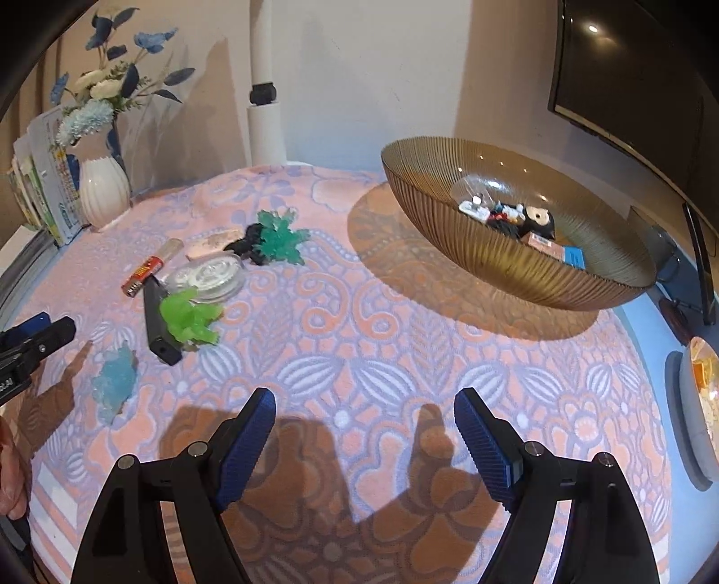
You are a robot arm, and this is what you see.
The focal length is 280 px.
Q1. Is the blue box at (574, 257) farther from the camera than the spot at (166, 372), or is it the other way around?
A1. the blue box at (574, 257)

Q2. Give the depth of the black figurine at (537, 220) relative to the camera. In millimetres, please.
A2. 224 millimetres

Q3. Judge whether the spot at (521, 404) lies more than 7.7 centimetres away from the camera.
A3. yes

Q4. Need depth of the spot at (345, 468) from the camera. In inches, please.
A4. 4.4 inches

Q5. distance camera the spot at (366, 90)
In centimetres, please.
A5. 28.7 centimetres

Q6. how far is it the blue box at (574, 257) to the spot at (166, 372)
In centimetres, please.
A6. 34.4 centimetres

